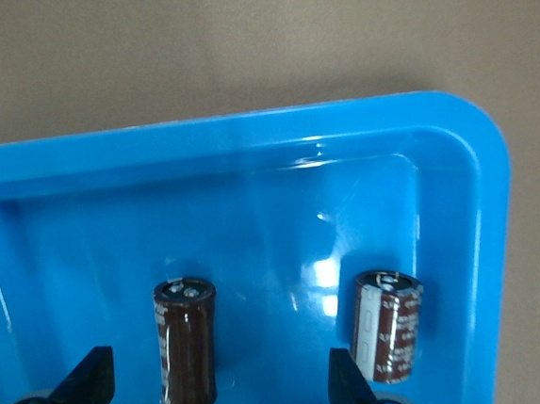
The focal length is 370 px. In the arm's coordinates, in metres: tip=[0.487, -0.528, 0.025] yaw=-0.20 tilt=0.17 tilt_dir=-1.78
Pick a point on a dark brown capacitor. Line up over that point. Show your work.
Dark brown capacitor: at (185, 347)
Where the gripper would land: (224, 333)
Gap right in the picture ~ -0.015 m
Gap up in the picture ~ 0.013 m (measured parallel to the ground, though from here the point appears below the landing spot)
Picture right, in the arm's axes = (cos(yaw), sin(yaw)) = (cos(-0.20), sin(-0.20)) = (0.980, -0.199)
Picture up, in the arm's axes = (-sin(yaw), cos(yaw)) = (0.199, 0.980)
Move = gap right * picture right + gap up * picture up = -0.015 * (0.980, -0.199) + 0.013 * (0.199, 0.980) = (-0.012, 0.016) m
New position = tip + move = (0.487, -0.528) + (-0.012, 0.016) = (0.475, -0.512) m
Distance to move = sqrt((-0.012)**2 + 0.016**2) = 0.02000 m
Lined up already (within 0.02 m)? 0.02000 >= 0.02, so no
